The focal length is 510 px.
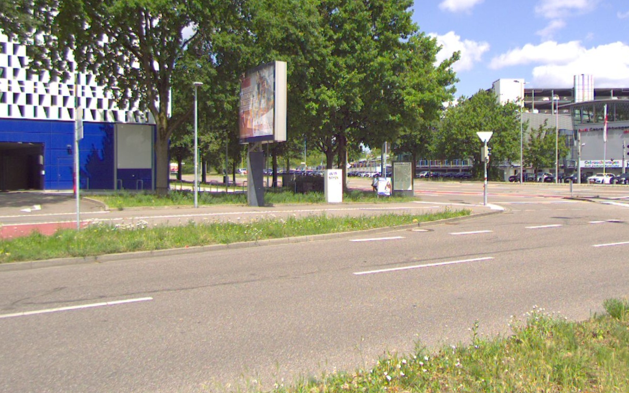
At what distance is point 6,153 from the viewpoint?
4074 cm

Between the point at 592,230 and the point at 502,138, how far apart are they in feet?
189

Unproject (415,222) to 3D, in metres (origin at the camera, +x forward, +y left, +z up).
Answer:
(15.40, -3.06, -0.75)

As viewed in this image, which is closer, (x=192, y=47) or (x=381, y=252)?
(x=381, y=252)

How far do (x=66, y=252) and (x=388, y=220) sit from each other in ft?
27.3

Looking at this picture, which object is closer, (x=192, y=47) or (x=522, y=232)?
(x=522, y=232)

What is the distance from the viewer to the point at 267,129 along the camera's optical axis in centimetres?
1911

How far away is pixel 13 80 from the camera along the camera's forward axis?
108 ft

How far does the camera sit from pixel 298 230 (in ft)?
39.5

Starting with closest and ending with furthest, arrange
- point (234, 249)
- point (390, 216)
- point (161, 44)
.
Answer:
1. point (234, 249)
2. point (390, 216)
3. point (161, 44)

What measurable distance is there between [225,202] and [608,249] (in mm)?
14228

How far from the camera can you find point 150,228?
11310mm

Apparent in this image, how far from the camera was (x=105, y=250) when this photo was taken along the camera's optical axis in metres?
9.50

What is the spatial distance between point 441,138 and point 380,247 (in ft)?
214

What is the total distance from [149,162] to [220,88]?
10.1 m

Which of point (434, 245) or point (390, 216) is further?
point (390, 216)

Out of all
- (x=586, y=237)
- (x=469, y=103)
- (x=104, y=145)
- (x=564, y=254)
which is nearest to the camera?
(x=564, y=254)

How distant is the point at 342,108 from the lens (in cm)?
3208

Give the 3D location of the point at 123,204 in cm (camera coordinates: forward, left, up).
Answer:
(1858, 684, -25)

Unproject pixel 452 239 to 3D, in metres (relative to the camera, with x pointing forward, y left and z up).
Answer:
(11.29, -3.04, -0.91)

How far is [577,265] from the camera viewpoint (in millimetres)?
7898

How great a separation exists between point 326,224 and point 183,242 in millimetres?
3795

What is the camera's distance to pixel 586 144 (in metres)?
76.9
